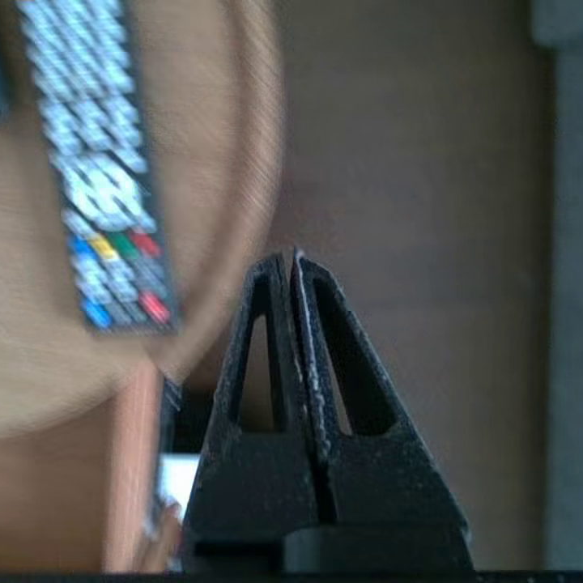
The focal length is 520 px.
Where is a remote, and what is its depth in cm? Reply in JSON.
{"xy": [74, 29], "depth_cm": 24.8}
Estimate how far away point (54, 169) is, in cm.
28.4
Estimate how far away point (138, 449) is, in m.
0.348
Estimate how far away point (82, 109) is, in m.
0.257
